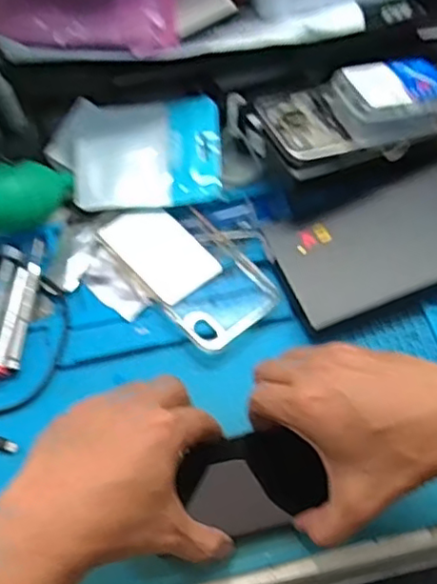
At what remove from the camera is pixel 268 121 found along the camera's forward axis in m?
0.523

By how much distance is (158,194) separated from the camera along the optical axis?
53.7 centimetres

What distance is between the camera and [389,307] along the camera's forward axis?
499 millimetres

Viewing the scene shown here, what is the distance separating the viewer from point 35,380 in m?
0.458

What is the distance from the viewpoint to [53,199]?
54.2cm

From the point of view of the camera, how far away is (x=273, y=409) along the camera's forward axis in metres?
0.363

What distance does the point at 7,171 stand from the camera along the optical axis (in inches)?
20.09

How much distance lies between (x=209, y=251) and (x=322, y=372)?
194 mm

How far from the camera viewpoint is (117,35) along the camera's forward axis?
53.0 centimetres

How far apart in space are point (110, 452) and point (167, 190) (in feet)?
0.903

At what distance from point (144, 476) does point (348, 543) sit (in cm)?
16.8

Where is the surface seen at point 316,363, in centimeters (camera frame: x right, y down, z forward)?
(6.0, 4.6, 36.6)

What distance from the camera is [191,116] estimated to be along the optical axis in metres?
0.557

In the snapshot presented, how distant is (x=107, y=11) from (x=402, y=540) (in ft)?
1.481

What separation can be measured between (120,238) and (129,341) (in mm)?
91

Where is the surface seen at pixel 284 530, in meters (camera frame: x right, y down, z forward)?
(0.045, 0.162, 0.384)

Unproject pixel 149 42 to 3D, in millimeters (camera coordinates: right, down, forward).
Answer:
(-52, -178, 523)
